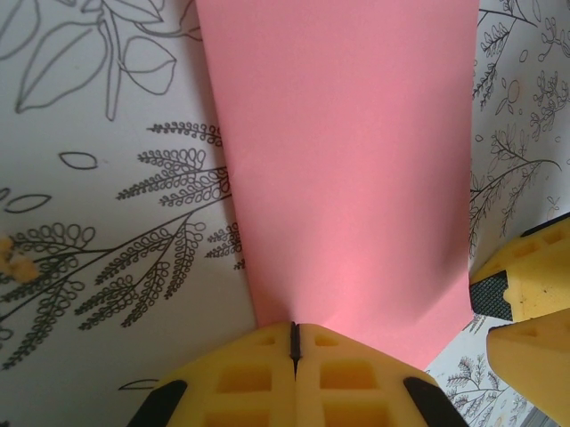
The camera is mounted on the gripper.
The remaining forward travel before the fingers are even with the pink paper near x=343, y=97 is 2 cm.
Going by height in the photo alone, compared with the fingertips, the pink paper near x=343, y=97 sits higher.
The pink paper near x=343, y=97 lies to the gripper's right.
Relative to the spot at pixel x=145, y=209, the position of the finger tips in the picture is lower.
